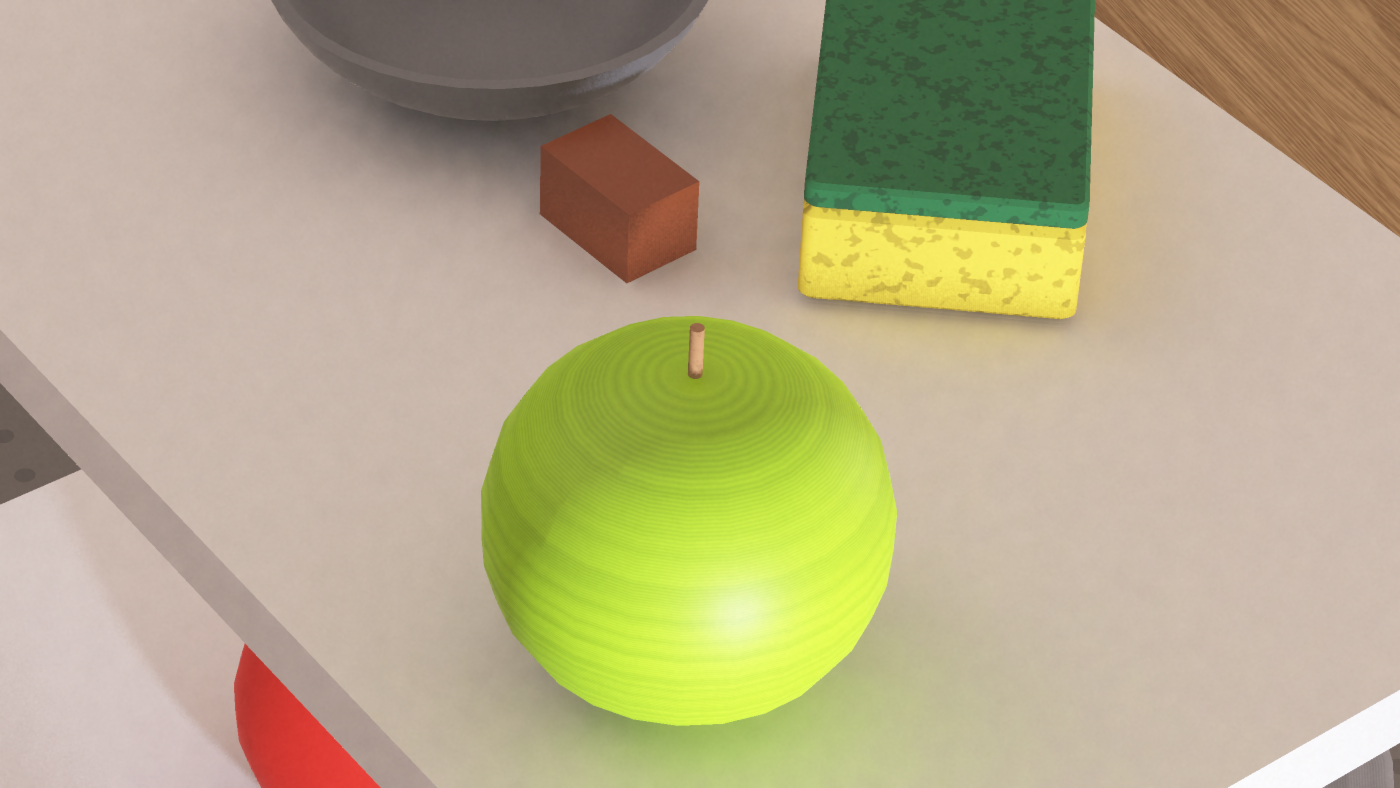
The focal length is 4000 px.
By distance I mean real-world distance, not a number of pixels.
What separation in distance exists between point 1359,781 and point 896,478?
0.888m

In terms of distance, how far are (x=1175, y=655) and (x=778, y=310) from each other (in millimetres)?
119

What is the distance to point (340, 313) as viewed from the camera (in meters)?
0.787

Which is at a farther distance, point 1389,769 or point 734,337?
point 1389,769

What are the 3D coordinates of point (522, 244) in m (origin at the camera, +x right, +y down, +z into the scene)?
(-0.036, -0.030, 0.806)

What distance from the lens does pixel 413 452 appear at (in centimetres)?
75.7

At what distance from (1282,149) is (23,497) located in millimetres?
2221

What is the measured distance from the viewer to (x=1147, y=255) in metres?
0.811

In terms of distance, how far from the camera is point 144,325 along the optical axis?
2.566 feet

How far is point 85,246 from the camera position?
2.625ft

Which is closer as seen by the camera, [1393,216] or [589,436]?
[589,436]

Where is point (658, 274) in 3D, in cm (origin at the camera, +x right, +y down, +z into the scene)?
(-0.8, -2.4, 80.0)

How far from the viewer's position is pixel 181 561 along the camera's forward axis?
748 mm

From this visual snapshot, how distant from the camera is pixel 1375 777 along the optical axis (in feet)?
5.254

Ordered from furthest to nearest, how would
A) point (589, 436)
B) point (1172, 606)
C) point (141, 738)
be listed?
point (141, 738) → point (1172, 606) → point (589, 436)

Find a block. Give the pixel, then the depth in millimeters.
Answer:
[619,198], 790 millimeters

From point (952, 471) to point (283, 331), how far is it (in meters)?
0.134

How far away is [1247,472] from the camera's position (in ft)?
2.497
